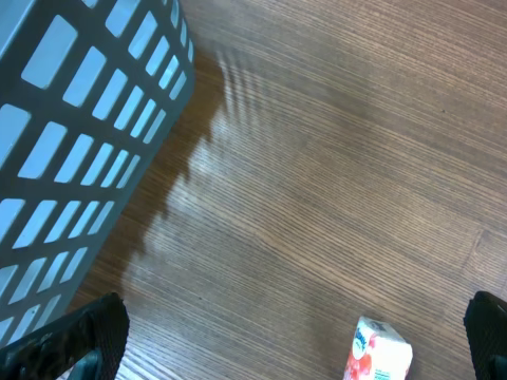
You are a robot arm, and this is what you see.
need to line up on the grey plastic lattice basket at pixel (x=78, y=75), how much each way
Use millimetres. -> 92 to the left, 53 up
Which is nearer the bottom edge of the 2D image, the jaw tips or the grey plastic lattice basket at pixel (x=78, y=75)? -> the jaw tips
